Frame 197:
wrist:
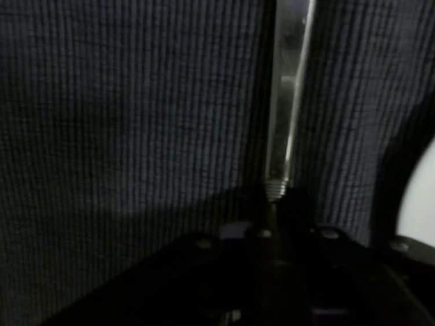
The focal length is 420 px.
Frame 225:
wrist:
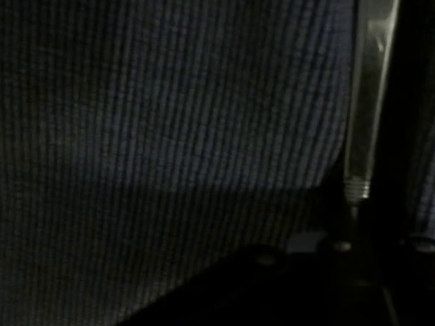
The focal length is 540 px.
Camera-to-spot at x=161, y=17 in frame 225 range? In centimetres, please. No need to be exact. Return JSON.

{"answer_cm": 15}

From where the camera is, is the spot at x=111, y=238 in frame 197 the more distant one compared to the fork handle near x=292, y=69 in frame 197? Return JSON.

{"answer": true}

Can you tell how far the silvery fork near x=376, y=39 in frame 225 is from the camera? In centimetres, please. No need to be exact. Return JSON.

{"answer_cm": 14}

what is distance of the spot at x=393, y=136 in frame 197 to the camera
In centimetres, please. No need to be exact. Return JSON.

{"answer_cm": 16}

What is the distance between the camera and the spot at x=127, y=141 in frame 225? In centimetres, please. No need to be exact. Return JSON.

{"answer_cm": 17}

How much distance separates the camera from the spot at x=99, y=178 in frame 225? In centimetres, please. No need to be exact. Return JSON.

{"answer_cm": 18}

